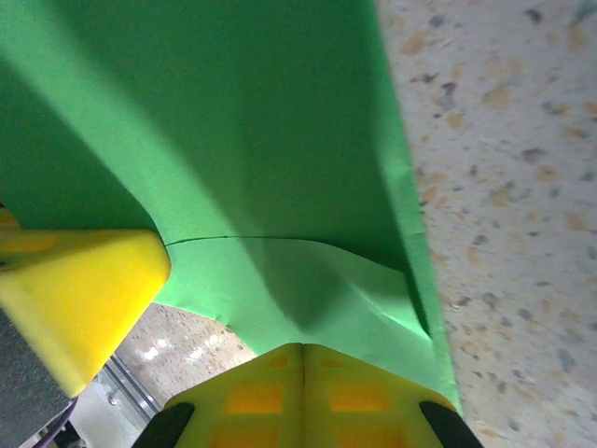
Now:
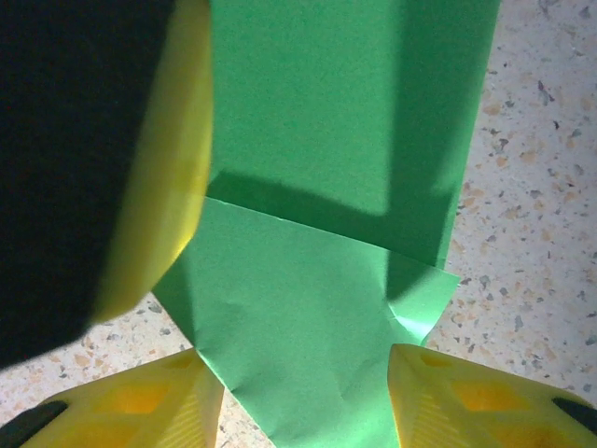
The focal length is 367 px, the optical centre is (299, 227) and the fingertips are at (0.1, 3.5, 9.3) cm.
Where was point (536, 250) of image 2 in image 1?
[564, 248]
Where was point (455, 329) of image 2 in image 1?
[471, 361]
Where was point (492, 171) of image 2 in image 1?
[448, 139]
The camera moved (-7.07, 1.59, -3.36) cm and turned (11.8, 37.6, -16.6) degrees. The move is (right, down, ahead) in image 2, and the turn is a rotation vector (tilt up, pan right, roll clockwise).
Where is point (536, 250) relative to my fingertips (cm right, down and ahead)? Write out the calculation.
In image 1: (564, 248)
Lens distortion: small
Without the rotation = (564, 248) rotated by (-11.8, -37.6, 16.6) degrees = (270, 349)
Parallax in x = 270 - 536 = -266 px
Pixels from centre = 270 - 299 = -29 px
Depth = (focal length * move right - pixels from centre * move ahead) / parallax = (367 * (-7.07) - (-29) * (-3.36)) / (-266) = (-2594.69 - 97.44) / (-266) = -2692.13 / (-266) = 10.1 cm
Right of the camera = (x - centre x) * depth / focal length = (536 - 299) * 10.1 / 367 = 6.5 cm
Down from the camera = (y - centre y) * depth / focal length = (250 - 227) * 10.1 / 367 = 0.6 cm
Offset = (right, down, depth) - fingertips = (6.5, 0.6, 10.1) - (0.1, 3.5, 9.3) = (6.4, -2.9, 0.8) cm
Between the fingers? no
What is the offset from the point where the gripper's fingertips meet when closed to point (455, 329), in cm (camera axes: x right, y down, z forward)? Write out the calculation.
In image 1: (471, 361)
Lens distortion: small
Without the rotation = (471, 361) rotated by (-11.8, -37.6, 16.6) degrees = (164, 459)
Parallax in x = 164 - 455 = -291 px
Pixels from centre = 164 - 299 = -135 px
Depth = (focal length * move right - pixels from centre * move ahead) / parallax = (367 * (-7.07) - (-135) * (-3.36)) / (-291) = (-2594.69 - 453.6) / (-291) = -3048.29 / (-291) = 10.5 cm
Right of the camera = (x - centre x) * depth / focal length = (455 - 299) * 10.5 / 367 = 4.5 cm
Down from the camera = (y - centre y) * depth / focal length = (329 - 227) * 10.5 / 367 = 2.9 cm
Offset = (right, down, depth) - fingertips = (4.5, 2.9, 10.5) - (0.1, 3.5, 9.3) = (4.4, -0.6, 1.2) cm
Between the fingers? maybe
